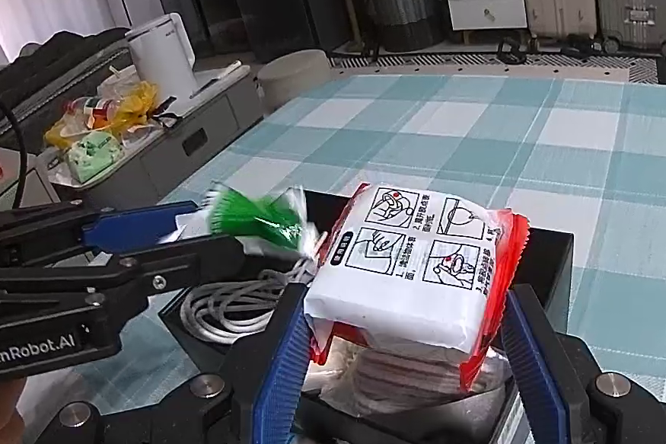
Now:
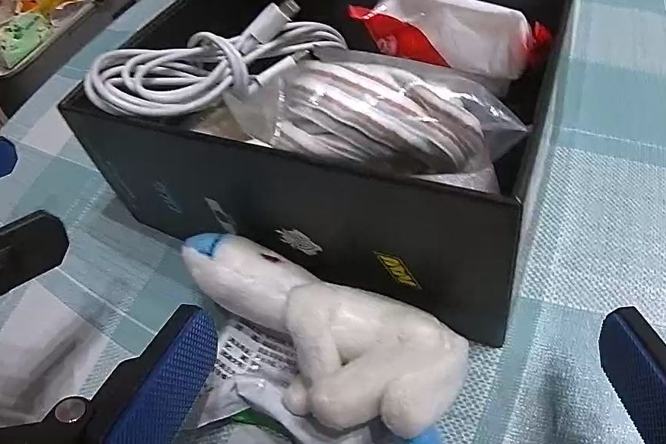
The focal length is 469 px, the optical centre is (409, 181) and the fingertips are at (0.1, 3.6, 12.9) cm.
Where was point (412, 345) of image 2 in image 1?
out of view
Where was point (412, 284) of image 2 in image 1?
out of view
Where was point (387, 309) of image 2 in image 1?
out of view
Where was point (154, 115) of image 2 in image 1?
[232, 343]
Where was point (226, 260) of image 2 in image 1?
out of view
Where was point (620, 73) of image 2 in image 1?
[624, 280]
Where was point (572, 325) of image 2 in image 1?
out of view
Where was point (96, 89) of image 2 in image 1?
[188, 318]
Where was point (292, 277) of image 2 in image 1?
out of view
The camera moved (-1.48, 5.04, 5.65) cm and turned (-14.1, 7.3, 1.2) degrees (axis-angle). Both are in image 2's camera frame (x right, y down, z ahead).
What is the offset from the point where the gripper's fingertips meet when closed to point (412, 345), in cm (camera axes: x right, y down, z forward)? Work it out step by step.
Same point in image 1: out of view, so can't triangulate
Depth by eye ≈ 10.8 cm
Right of the camera = (x − centre x) × depth / focal length = (412 − 409) × 10.8 / 469 = 0.1 cm
Down from the camera = (y − centre y) × depth / focal length = (345 − 181) × 10.8 / 469 = 3.8 cm
From the fingertips = (right, down, depth) − fingertips = (0.1, 3.8, 10.8) − (0.1, 3.6, 12.9) = (0.0, 0.2, -2.1) cm
Would closing now pinch that exact spot? yes
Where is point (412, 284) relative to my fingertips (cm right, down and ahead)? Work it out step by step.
Same point in image 1: out of view, so can't triangulate
Depth by eye ≈ 13.1 cm
Right of the camera = (x − centre x) × depth / focal length = (412 − 409) × 13.1 / 469 = 0.1 cm
Down from the camera = (y − centre y) × depth / focal length = (284 − 181) × 13.1 / 469 = 2.9 cm
From the fingertips = (right, down, depth) − fingertips = (0.1, 2.9, 13.1) − (0.1, 3.6, 12.9) = (0.0, -0.7, 0.2) cm
Would closing now pinch that exact spot? yes
